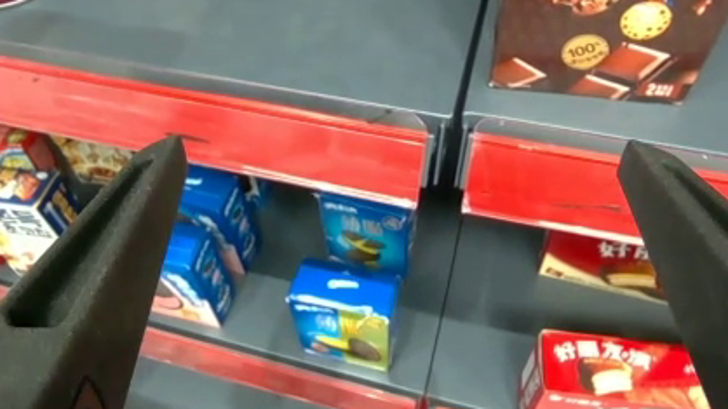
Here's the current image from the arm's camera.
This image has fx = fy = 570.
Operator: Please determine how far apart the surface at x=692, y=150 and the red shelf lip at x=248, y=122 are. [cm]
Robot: 21.6 centimetres
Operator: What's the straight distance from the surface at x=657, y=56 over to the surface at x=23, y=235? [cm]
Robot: 63.6 centimetres
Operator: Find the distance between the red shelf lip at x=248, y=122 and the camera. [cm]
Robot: 29.3 centimetres
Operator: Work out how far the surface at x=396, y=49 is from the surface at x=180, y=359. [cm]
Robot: 50.7 centimetres
